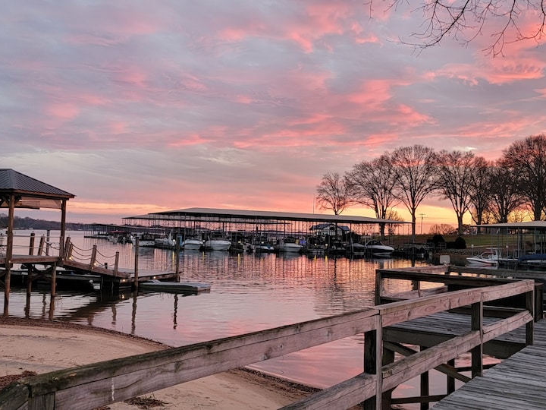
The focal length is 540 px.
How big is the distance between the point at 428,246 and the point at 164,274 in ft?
180

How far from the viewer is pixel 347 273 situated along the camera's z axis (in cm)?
4635

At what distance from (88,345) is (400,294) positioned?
8.06m

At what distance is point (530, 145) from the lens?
75.3 m

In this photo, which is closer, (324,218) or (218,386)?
(218,386)

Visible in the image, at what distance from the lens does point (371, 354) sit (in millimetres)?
3876

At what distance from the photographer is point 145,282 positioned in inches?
1173

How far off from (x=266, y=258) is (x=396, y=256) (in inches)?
819

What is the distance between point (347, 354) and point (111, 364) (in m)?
14.2

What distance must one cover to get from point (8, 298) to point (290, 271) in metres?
28.5

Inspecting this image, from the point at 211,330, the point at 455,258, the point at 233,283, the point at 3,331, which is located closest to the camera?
the point at 3,331

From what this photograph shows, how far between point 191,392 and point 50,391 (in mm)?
8622

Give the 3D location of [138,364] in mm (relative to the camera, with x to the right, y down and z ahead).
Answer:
(-556, 656, 2199)

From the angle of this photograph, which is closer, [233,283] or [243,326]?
[243,326]

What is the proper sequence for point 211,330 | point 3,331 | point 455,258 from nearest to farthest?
point 3,331 < point 211,330 < point 455,258

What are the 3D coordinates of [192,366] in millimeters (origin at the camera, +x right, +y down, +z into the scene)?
(-377, 750, 2493)

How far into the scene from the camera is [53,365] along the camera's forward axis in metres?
10.6

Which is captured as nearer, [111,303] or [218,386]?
[218,386]

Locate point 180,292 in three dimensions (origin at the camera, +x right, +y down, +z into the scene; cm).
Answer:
(-486, 457, 2791)

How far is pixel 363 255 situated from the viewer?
78.6 meters

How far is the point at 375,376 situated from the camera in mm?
3810

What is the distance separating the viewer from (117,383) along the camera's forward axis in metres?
2.12

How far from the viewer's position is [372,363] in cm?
385
